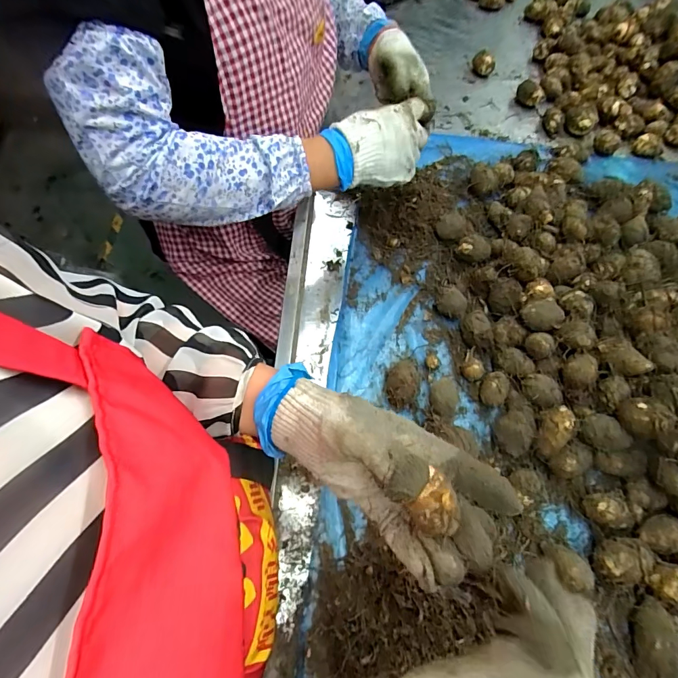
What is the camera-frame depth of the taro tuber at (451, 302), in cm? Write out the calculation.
Edge pixels: (451, 284), (451, 319)
Actual size across the view ≈ 4.8 cm
Size in the image = 319 − 284 = 35 px
Focal length ≈ 400 px
Depth = focal length × actual size / size in the image = 400 × 4.8 / 35 = 54.9 cm
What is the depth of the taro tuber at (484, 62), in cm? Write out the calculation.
Edge pixels: (483, 49), (483, 78)
Actual size across the view ≈ 5.7 cm
Size in the image = 78 − 49 = 29 px
Depth = focal length × actual size / size in the image = 400 × 5.7 / 29 = 78.6 cm
